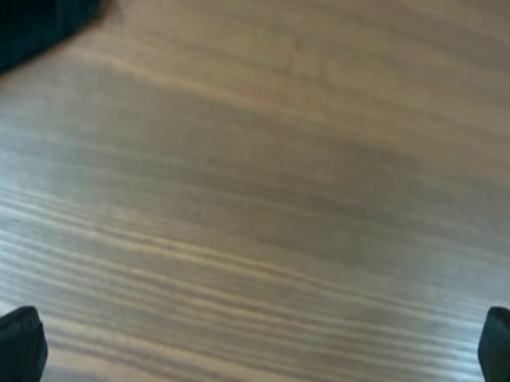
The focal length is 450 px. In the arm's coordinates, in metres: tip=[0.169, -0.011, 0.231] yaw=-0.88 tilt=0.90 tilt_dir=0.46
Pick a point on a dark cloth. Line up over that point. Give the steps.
Dark cloth: at (47, 3)
Where the gripper would land: (166, 356)
Error right in the image ≈ -0.122 m
Error up in the image ≈ 0.263 m
Image right, in the arm's axes = (cos(yaw), sin(yaw)) = (cos(-0.88), sin(-0.88)) = (0.637, -0.771)
Image up, in the arm's axes = (-sin(yaw), cos(yaw)) = (0.771, 0.637)
Move = error right × image right + error up × image up = -0.122 × (0.637, -0.771) + 0.263 × (0.771, 0.637) = (0.125, 0.262) m
New position = tip + move = (0.169, -0.011) + (0.125, 0.262) = (0.294, 0.251) m
Length of the move = √(0.125² + 0.262²) = 0.290 m
Lined up before moving (within 0.02 m)? 0.290 ≥ 0.02, so no
